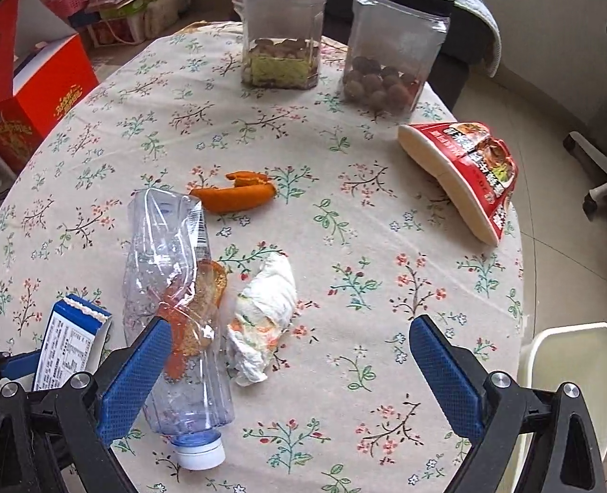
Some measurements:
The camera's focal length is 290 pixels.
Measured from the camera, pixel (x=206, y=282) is 177 millimetres away.
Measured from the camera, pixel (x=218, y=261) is 222 millimetres away.
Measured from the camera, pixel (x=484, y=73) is 865 millimetres away.
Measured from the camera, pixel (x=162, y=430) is 137 millimetres away.
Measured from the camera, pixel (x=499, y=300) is 222 millimetres away.
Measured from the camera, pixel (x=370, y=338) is 205 millimetres away.
